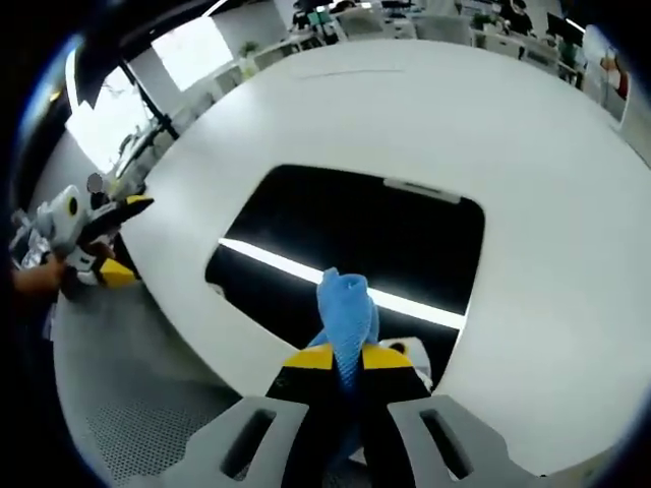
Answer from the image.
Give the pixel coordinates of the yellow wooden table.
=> This photo doesn't show any yellow wooden table.
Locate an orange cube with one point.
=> This photo doesn't show any orange cube.
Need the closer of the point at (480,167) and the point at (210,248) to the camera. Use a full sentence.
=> Between the point at (480,167) and the point at (210,248), the one more in the foreground is the point at (480,167).
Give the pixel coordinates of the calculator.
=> I can't see the calculator here.
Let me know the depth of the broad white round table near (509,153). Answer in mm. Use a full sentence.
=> From where the picture was taken, the broad white round table near (509,153) is about 172 mm away.
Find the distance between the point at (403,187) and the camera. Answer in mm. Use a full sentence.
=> Judging by eye, the point at (403,187) is 177 mm from the camera.
